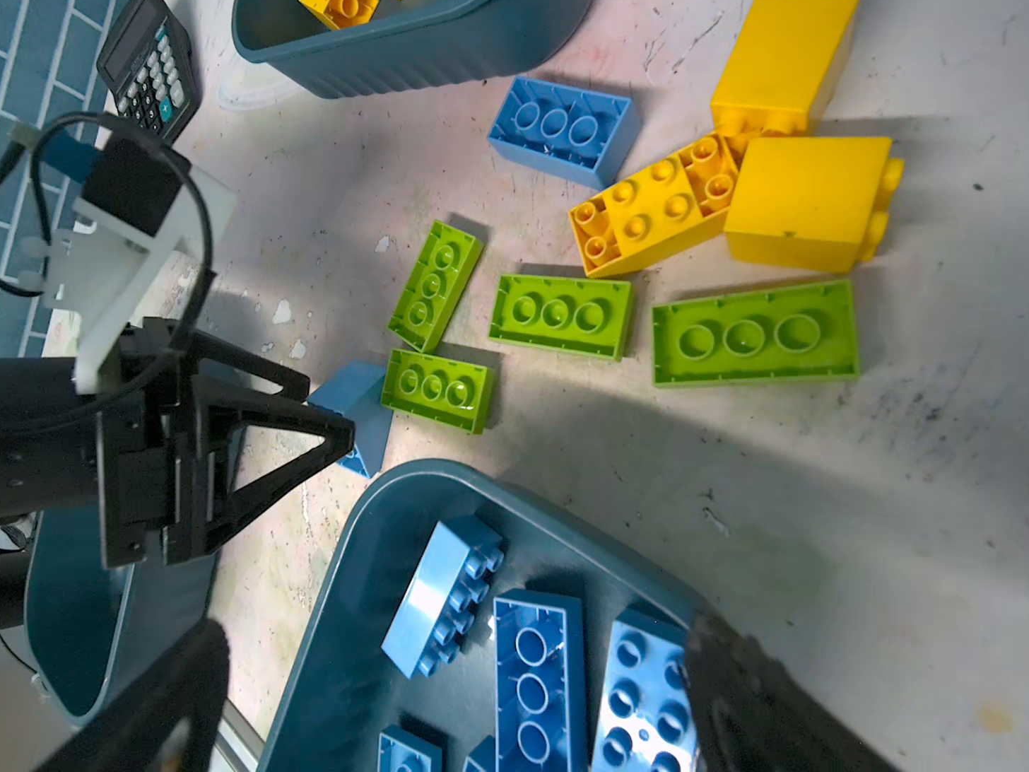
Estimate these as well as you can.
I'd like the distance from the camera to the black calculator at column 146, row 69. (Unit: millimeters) 507 millimeters.
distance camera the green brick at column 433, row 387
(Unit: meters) 0.255 meters.
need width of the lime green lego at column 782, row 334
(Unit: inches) 1.2 inches.
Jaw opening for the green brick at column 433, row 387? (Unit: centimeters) 3.0 centimeters.
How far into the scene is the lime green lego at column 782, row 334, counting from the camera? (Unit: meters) 0.172 meters.
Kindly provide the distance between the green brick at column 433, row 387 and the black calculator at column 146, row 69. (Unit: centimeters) 50.4 centimeters.
